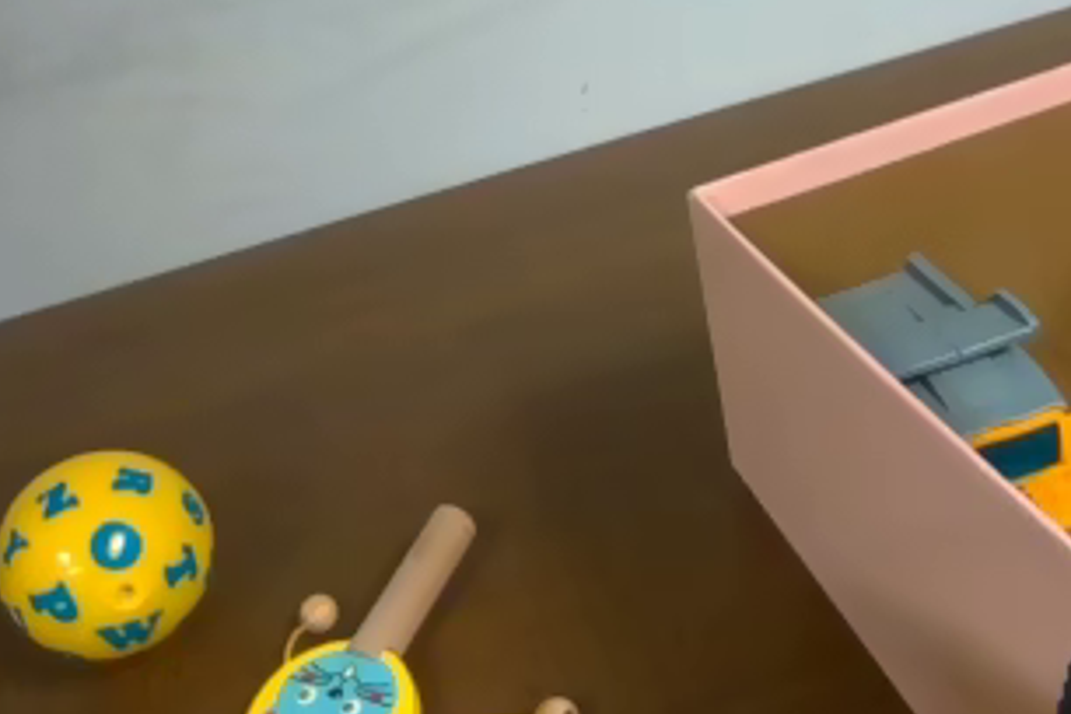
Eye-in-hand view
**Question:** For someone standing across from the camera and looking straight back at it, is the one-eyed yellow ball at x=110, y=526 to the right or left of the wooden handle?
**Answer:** right

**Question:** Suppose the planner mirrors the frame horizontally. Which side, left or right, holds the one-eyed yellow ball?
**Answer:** right

